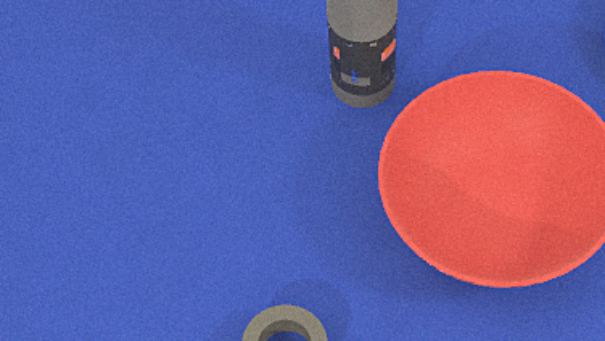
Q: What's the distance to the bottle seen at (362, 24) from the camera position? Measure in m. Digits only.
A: 0.691
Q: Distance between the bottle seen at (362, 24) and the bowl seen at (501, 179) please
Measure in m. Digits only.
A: 0.136
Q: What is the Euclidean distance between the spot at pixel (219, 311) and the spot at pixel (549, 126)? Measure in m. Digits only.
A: 0.238
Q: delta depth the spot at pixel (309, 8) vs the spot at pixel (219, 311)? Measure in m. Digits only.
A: 0.107
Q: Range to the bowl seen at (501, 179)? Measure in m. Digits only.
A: 0.733
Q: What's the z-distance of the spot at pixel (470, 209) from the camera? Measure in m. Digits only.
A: 0.723
